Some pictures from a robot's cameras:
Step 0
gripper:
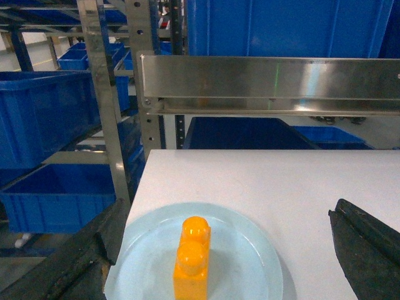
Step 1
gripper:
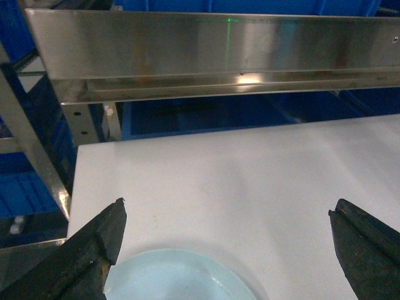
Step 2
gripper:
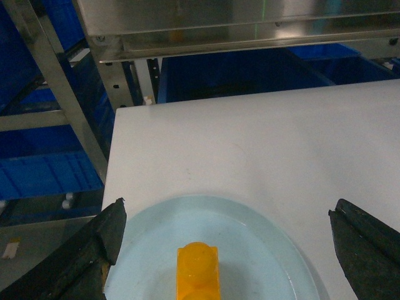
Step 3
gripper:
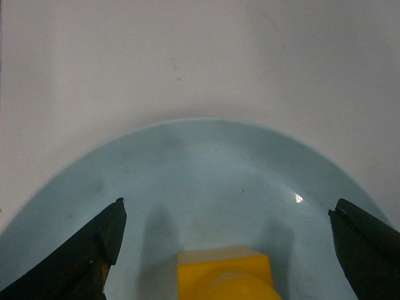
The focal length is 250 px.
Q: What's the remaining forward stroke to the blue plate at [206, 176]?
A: 3.1 cm
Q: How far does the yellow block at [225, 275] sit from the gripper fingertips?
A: 2.8 cm
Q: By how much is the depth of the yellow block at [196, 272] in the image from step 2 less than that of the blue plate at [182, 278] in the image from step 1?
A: 8.1 cm
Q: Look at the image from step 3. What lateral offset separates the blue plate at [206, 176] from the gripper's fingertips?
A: left 0.8 cm
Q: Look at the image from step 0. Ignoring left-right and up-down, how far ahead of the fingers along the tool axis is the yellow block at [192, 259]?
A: 6.7 cm
